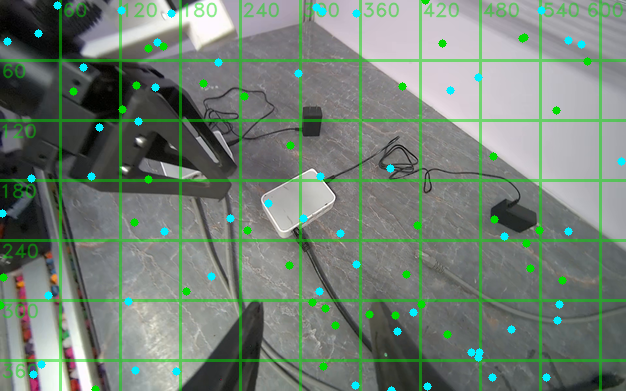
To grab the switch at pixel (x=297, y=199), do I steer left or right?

I'd say left.

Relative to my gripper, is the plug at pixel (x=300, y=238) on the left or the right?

left

